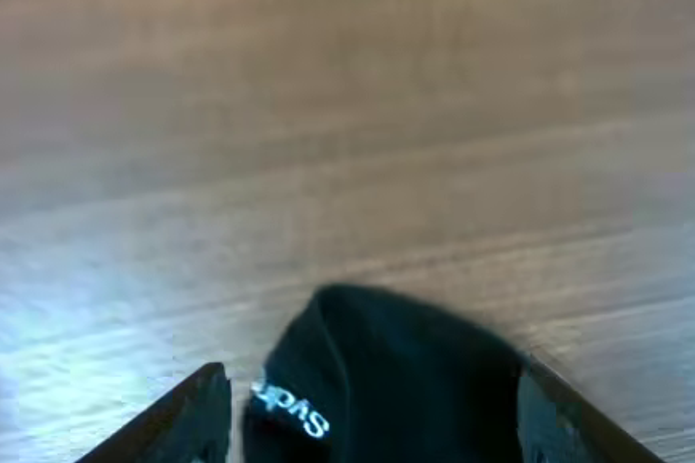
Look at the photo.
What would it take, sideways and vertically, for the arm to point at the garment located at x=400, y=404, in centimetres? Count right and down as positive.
(1, 6)
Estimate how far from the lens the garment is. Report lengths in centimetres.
17
